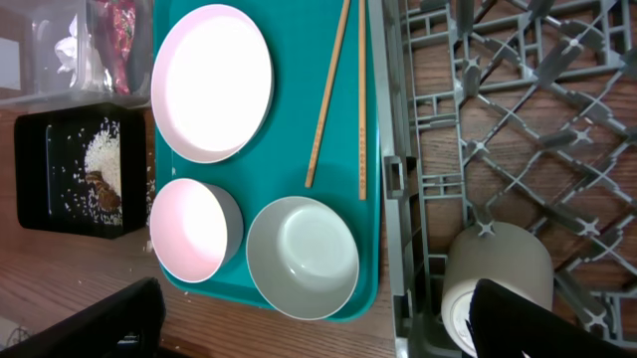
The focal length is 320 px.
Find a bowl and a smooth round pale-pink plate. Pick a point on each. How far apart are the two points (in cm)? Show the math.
Bowl: at (302, 249), depth ≈ 35.3 cm
Smooth round pale-pink plate: at (213, 79), depth ≈ 39.6 cm
Offset in the image plane ≈ 22.8 cm
Depth offset = 39.6 - 35.3 = 4.3 cm
Total distance = √(offset in the image plane² + depth offset²) = √(22.8² + 4.3²) = 23.2 cm
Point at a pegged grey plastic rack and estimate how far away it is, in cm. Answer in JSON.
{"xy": [609, 46], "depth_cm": 23.3}
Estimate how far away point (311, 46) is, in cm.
34.5
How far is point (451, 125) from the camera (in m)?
0.290
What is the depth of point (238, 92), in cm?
38.2
